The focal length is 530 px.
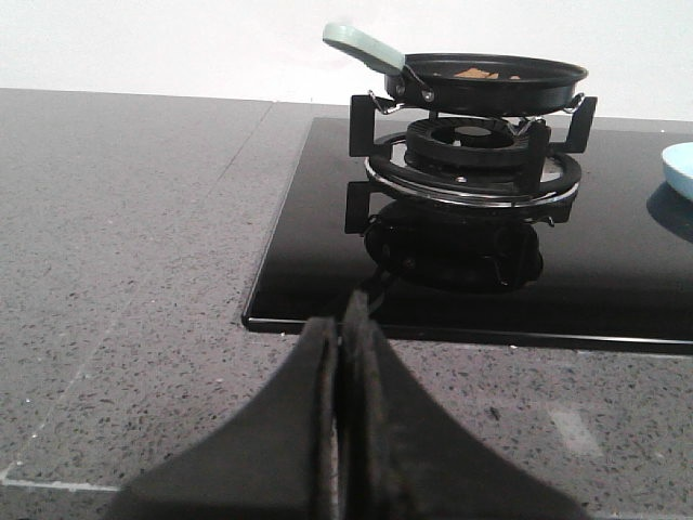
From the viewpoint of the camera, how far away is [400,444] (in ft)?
0.225

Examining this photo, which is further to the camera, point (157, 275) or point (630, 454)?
point (157, 275)

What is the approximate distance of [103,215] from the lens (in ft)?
1.187

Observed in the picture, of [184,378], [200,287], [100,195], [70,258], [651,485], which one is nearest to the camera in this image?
[651,485]

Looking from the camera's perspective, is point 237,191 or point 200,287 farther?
point 237,191

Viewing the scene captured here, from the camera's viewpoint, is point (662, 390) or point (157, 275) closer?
point (662, 390)

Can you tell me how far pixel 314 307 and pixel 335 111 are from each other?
45.4 centimetres

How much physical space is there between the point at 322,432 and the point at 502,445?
142mm

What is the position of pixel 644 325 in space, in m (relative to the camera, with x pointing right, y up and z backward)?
(0.145, -0.044, -0.260)

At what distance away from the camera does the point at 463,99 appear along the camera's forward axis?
368mm

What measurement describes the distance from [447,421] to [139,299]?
0.748 ft

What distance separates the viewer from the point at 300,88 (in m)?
0.702

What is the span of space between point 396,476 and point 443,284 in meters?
0.231

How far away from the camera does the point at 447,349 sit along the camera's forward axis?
0.244 metres

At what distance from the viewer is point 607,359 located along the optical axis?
243 millimetres

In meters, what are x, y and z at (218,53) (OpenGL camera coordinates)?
(-0.165, 0.233, -0.684)

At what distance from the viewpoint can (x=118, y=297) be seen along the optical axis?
273 millimetres

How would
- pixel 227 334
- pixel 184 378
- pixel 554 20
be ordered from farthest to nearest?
pixel 554 20, pixel 227 334, pixel 184 378

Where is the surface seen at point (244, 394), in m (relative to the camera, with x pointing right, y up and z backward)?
(-0.041, -0.063, -0.212)

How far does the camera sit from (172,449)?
0.641ft

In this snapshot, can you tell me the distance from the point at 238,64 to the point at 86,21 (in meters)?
0.193

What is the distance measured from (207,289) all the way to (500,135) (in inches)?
9.79

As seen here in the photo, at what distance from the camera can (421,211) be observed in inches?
14.78
